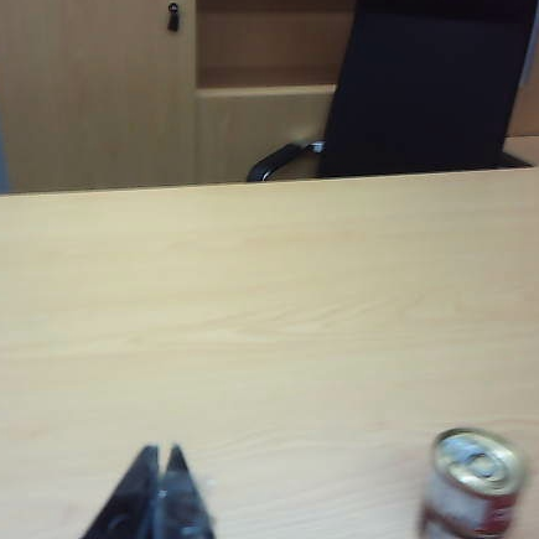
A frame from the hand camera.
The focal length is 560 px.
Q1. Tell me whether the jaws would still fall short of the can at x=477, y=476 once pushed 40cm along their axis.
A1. No.

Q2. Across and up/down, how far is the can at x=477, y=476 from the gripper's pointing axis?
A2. Right 16.7cm, down 21.5cm.

